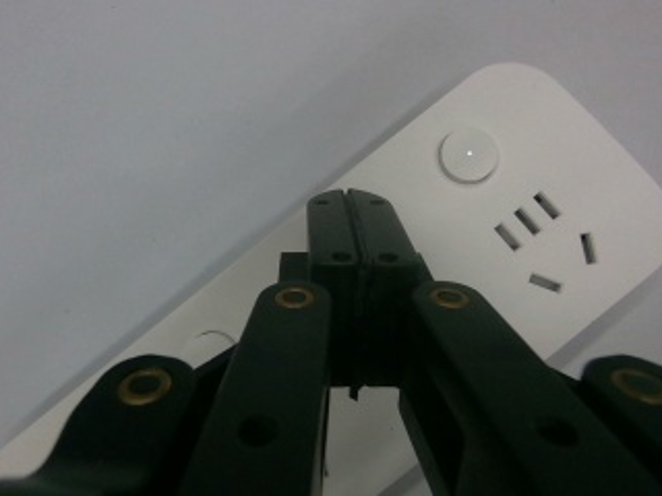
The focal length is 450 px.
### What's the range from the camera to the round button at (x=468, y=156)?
118 millimeters

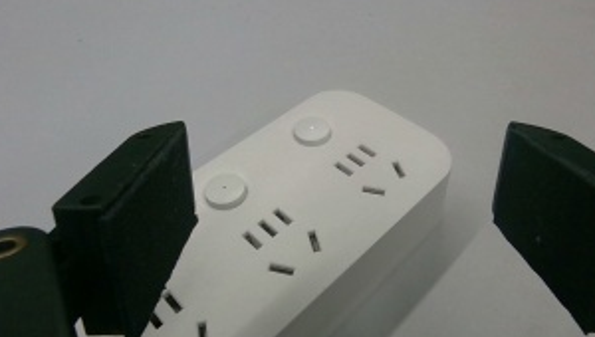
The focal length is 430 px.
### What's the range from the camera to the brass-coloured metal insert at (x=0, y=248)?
74 millimeters

